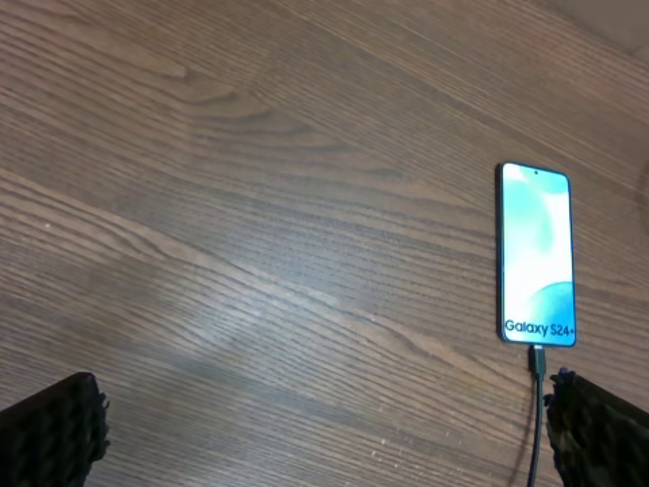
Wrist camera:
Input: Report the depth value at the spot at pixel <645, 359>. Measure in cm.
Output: 41.2
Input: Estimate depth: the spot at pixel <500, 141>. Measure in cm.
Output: 40.6
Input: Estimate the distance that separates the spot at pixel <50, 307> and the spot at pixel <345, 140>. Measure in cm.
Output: 24.1
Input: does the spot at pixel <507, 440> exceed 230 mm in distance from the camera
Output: yes
